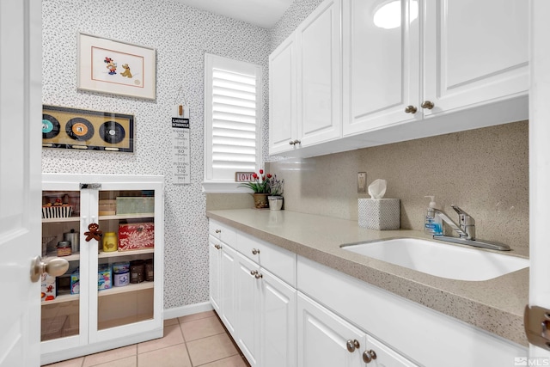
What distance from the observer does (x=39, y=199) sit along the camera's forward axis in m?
0.73

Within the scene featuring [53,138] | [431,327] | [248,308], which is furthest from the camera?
[53,138]

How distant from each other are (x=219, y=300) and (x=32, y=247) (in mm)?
1671

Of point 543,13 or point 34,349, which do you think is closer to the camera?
point 543,13

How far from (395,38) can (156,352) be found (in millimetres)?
2337

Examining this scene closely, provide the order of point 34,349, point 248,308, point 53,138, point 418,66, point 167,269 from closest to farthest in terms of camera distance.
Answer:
point 34,349
point 418,66
point 248,308
point 53,138
point 167,269

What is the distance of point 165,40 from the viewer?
2.34 m

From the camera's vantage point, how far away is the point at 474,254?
0.98m

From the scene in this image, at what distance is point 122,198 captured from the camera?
1.98 m

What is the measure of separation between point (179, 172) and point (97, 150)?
2.07 feet

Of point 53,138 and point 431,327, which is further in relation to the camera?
point 53,138

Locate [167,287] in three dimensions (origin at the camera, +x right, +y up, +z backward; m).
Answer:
(-0.94, -0.91, -2.31)

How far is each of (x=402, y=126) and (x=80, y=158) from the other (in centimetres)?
224

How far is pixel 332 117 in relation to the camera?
1441mm

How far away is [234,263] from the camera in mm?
1788

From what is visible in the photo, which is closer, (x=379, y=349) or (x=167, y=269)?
(x=379, y=349)

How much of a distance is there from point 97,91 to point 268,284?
201 cm

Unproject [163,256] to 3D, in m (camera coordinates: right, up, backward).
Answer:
(-0.90, -0.59, -2.13)

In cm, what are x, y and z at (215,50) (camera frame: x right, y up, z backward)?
(-57, 128, -253)

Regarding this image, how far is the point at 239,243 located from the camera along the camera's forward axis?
170 centimetres

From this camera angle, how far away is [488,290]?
1.89ft

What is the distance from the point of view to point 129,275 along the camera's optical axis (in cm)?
202

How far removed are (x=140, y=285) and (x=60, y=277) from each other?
0.51 meters
